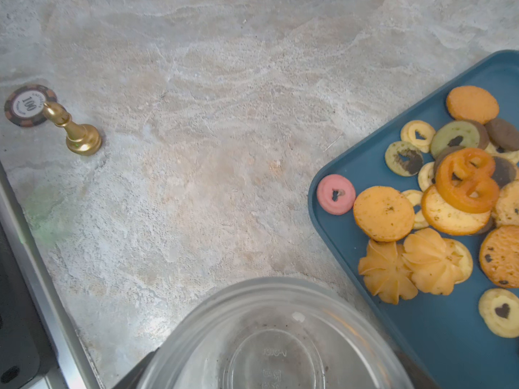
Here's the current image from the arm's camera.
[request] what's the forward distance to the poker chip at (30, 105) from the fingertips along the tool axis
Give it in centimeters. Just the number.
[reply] 17
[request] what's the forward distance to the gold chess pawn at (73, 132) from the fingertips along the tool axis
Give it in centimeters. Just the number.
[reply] 14
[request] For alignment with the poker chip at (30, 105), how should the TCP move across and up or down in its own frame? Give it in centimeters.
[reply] 22 left / 8 up
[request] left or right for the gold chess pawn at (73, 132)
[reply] left
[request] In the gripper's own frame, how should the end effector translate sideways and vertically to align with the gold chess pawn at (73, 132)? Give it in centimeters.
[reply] 16 left / 6 up
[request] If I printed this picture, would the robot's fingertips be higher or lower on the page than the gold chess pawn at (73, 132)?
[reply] lower
